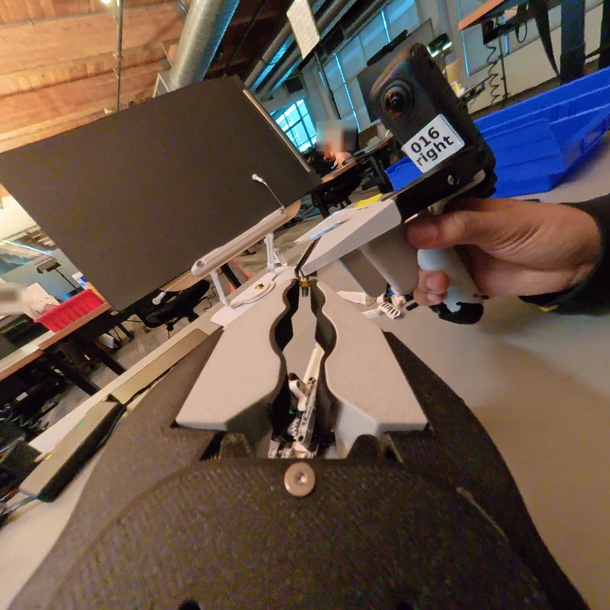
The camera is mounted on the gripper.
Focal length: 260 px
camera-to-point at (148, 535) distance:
0.043 m.
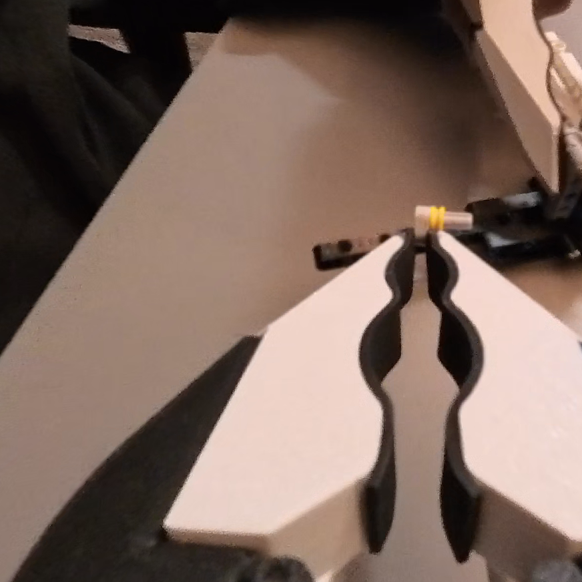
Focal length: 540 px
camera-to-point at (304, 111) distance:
0.289 m.
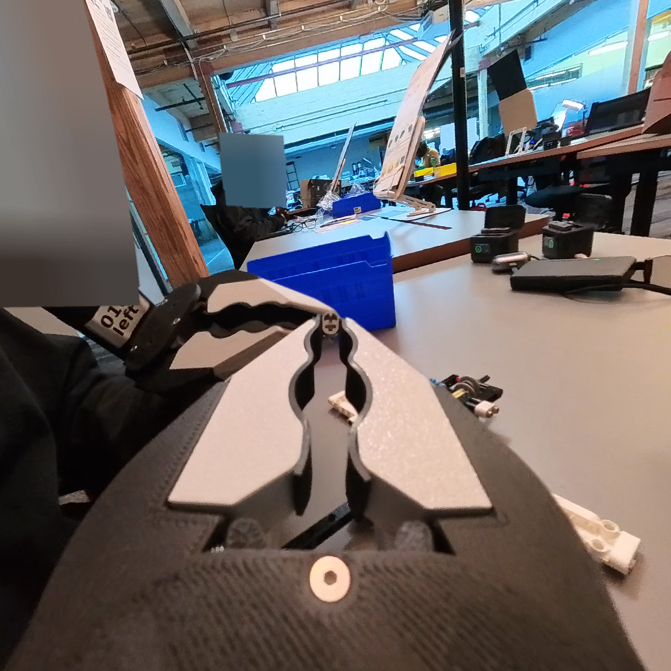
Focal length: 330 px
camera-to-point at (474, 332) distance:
0.407 m.
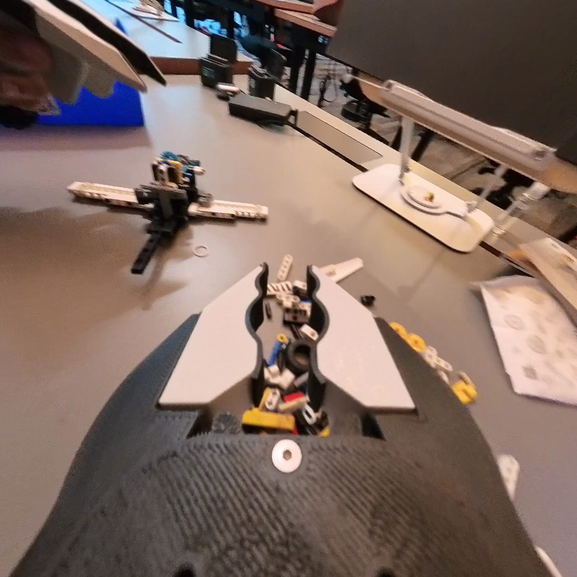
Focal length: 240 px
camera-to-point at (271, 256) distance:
0.289 m.
